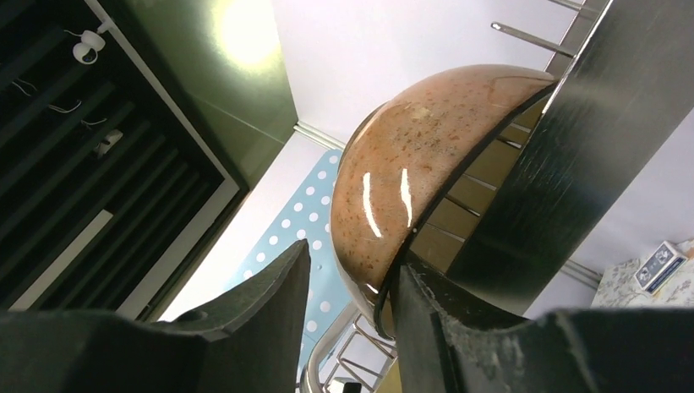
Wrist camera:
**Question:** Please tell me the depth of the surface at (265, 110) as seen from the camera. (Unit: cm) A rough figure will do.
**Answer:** 136 cm

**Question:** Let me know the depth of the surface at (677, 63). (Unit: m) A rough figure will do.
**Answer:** 0.09 m

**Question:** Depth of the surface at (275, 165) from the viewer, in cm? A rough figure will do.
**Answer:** 110 cm

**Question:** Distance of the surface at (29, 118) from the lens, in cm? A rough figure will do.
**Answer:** 140 cm

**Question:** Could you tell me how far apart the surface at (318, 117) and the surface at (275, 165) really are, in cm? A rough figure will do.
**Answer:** 20 cm

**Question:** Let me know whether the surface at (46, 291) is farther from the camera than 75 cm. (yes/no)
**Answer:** Yes

